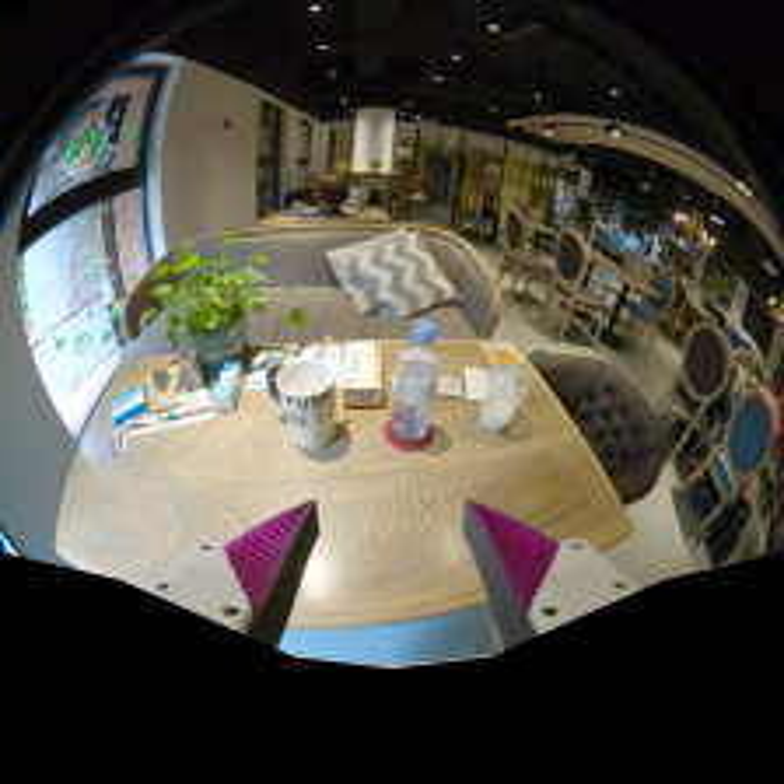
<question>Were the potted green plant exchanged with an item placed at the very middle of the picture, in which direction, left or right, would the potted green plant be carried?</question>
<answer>right</answer>
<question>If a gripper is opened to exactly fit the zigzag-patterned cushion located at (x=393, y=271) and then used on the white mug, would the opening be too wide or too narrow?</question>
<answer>too wide</answer>
